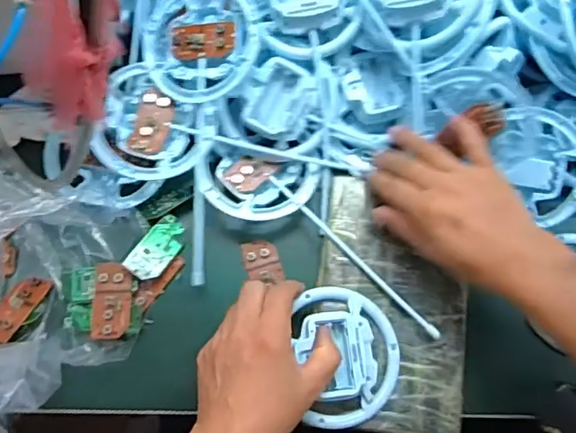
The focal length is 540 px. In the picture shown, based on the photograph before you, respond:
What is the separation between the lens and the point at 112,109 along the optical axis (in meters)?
0.46

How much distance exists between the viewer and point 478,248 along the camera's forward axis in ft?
1.25

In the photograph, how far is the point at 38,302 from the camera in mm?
440

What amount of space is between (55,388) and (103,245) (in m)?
0.12

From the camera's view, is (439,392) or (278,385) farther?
(439,392)

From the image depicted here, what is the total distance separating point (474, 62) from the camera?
1.486ft

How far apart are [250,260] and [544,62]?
30.3cm

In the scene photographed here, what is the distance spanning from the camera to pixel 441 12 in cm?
43.4

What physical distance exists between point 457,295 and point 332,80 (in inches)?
8.37

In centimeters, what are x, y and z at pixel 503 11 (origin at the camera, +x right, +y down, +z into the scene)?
(18.2, -17.4, 45.3)

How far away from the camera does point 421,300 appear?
0.45 m

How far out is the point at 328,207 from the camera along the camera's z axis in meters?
0.47

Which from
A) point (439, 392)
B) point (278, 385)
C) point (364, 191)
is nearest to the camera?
point (278, 385)

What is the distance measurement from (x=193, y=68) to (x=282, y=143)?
0.10m

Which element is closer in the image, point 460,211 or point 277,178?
point 460,211

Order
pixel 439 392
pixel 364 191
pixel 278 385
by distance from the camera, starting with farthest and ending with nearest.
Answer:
pixel 364 191, pixel 439 392, pixel 278 385

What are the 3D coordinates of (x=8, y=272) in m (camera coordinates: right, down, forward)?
(-0.234, 0.047, 0.451)

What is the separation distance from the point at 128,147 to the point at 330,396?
0.26 metres

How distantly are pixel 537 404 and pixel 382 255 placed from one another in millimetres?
190

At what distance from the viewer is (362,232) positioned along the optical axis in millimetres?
458

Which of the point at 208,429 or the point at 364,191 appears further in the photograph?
the point at 364,191

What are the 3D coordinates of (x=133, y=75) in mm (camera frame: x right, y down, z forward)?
(-137, -125, 475)

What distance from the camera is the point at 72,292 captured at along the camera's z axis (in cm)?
44.6
